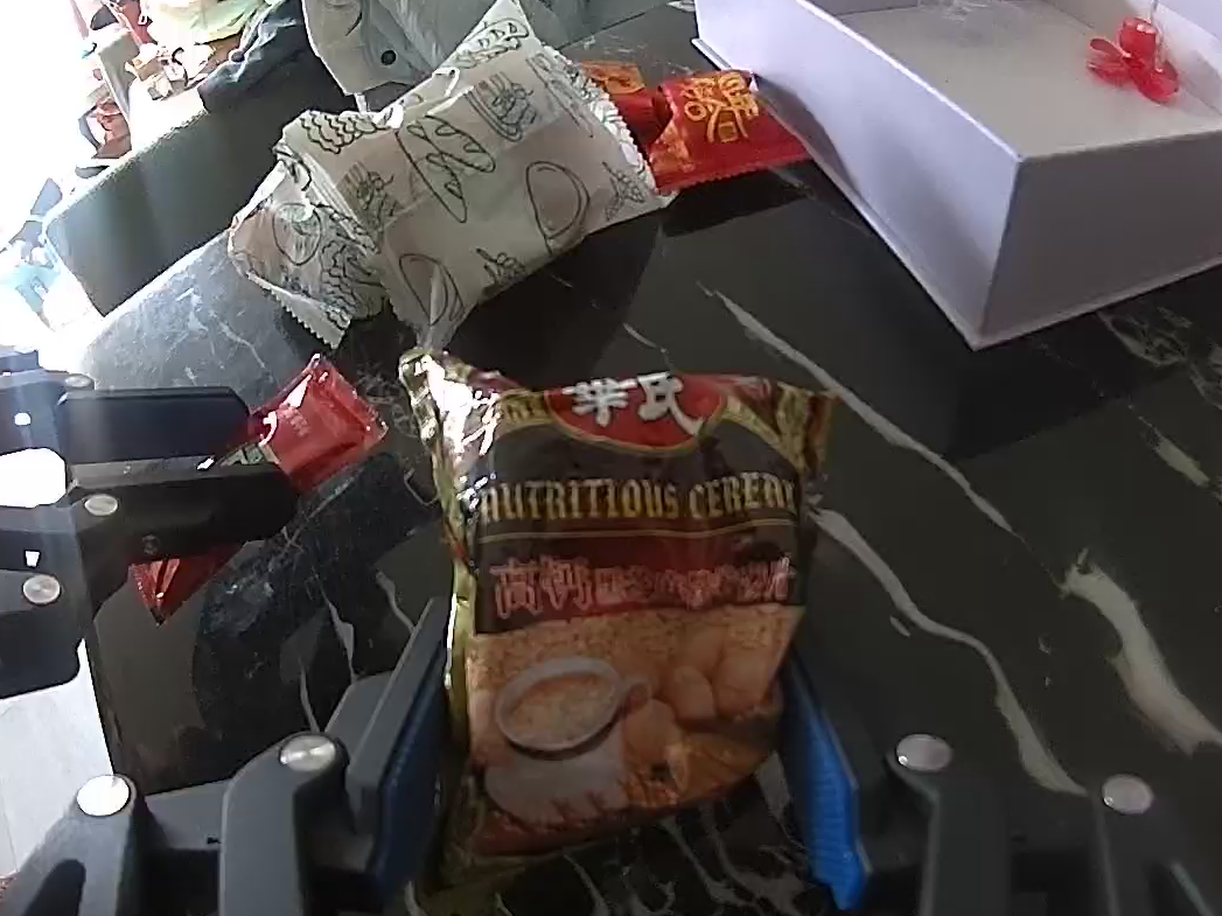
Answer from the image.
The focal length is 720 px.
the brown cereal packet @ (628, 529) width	4.9 cm.
